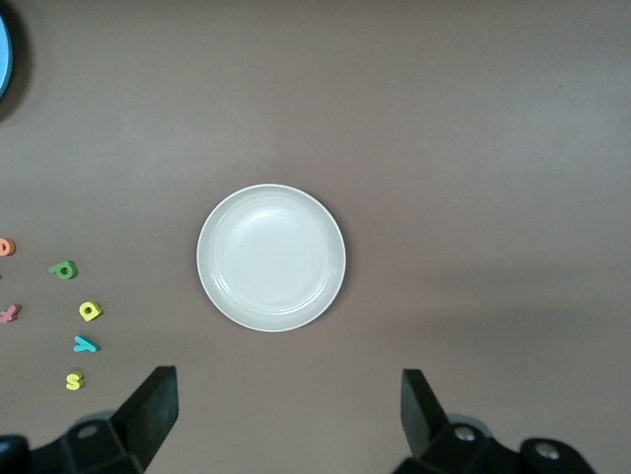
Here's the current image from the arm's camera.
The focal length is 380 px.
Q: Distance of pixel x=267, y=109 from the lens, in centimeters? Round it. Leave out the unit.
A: 51
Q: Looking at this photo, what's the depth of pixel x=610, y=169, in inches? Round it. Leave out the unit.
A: 20
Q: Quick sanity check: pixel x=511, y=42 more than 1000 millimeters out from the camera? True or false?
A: False
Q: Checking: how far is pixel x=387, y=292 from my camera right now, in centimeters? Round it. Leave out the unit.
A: 53
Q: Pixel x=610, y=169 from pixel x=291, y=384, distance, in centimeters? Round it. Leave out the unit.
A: 52
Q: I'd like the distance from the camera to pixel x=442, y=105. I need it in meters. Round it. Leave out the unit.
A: 0.50
